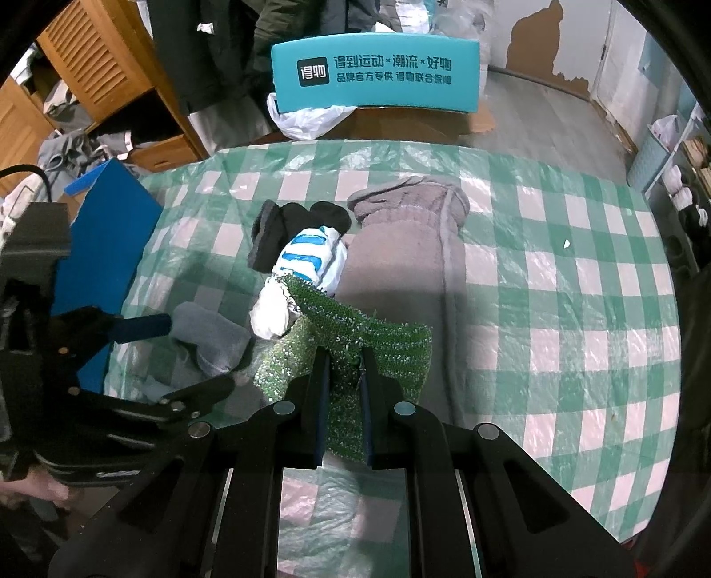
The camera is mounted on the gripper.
Q: Can you see whether point (225, 439) or point (325, 492) is farther from the camera?
A: point (325, 492)
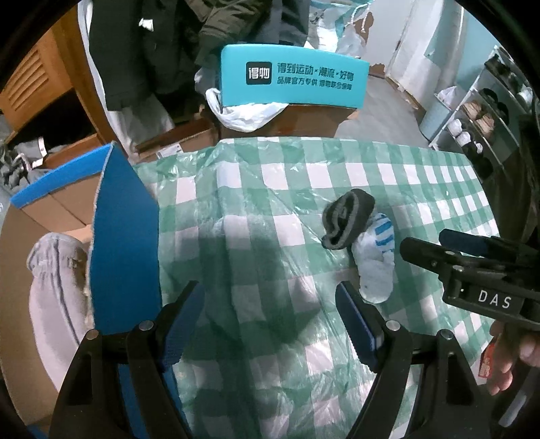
Q: Can you see whether point (202, 107) or point (377, 190) is farther from the camera?
A: point (202, 107)
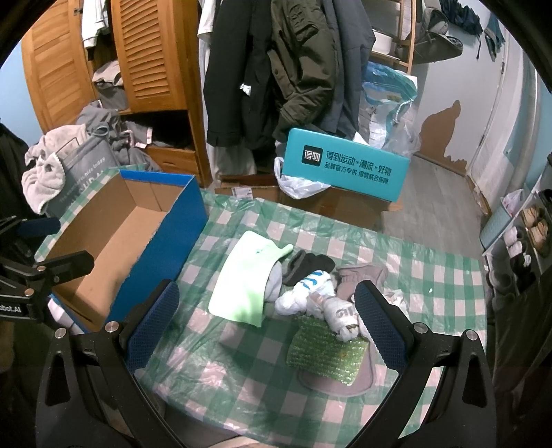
Q: Can you see whether point (412, 159) or point (233, 315) is farther from the camera?
A: point (412, 159)
